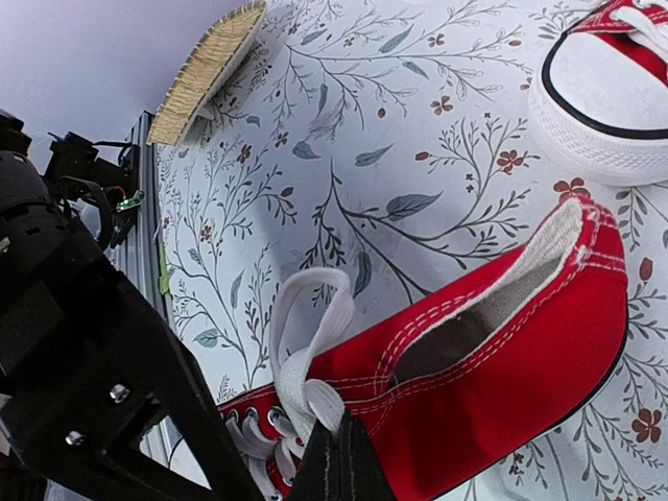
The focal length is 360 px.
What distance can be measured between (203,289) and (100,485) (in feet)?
0.674

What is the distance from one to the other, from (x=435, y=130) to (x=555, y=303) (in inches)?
5.31

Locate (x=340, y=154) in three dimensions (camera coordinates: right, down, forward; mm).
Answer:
(3, -60, 226)

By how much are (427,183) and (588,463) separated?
0.154m

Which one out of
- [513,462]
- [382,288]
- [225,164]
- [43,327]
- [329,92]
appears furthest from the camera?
[225,164]

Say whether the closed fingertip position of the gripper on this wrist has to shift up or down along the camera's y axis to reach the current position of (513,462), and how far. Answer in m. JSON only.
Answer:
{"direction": "down", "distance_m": 0.035}

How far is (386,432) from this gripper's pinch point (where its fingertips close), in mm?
31

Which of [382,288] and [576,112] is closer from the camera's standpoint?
[576,112]

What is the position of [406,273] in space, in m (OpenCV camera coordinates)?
(0.035, 0.013, 0.173)

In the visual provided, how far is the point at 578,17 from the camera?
149mm

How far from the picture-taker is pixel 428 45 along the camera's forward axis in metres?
0.213

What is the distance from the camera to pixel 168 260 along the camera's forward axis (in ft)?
1.062

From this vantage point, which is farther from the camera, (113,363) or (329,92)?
(329,92)

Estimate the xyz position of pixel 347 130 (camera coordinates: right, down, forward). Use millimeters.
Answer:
(7, -79, 231)

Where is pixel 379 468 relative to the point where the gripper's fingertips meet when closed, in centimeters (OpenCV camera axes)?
(0.8, -0.5, -2.7)

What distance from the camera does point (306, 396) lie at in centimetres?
9.7

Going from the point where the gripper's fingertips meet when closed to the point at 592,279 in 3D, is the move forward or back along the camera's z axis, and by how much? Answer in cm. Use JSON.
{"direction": "back", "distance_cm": 2.0}

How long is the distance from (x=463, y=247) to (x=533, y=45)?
133 millimetres

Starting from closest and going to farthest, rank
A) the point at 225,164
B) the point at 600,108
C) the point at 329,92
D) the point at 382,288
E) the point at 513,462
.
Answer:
1. the point at 600,108
2. the point at 513,462
3. the point at 382,288
4. the point at 329,92
5. the point at 225,164

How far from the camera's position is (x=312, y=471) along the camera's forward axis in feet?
0.215

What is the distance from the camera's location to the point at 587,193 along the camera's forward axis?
0.427 ft

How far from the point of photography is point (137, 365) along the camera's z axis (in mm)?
87

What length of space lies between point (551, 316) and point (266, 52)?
1.250 ft

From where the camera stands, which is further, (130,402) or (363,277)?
(363,277)

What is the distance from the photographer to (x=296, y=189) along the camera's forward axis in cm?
24.1

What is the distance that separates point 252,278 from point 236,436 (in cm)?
12.3

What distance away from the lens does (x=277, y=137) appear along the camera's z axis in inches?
10.91
